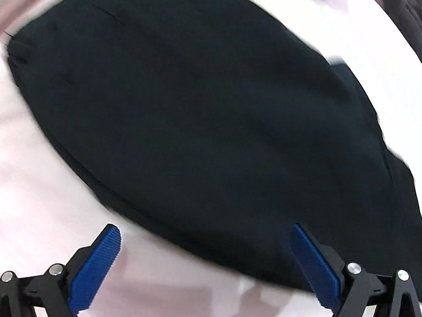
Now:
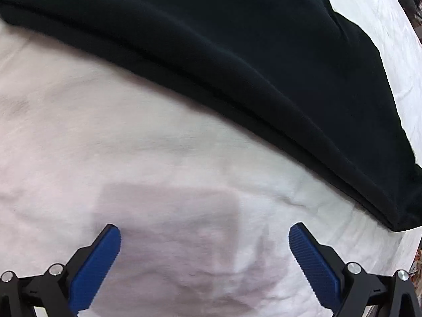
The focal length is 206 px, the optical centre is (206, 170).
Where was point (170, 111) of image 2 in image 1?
[275, 291]
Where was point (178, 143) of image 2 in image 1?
[277, 308]
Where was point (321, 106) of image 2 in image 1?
[364, 252]
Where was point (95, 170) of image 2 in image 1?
out of view
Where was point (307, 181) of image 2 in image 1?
hidden
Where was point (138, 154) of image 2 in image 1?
out of view
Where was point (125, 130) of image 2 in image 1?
[246, 307]
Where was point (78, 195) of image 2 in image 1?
out of view
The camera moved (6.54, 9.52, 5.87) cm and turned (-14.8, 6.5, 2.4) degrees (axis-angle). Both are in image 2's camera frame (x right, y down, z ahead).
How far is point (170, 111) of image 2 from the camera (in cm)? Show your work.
Same point in image 1: (275, 291)
Lens distortion: too large to triangulate
Estimated depth ~ 11.7 cm
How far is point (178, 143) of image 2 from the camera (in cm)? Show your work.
Same point in image 1: (277, 308)
Lens distortion: too large to triangulate
Estimated depth ~ 12.0 cm
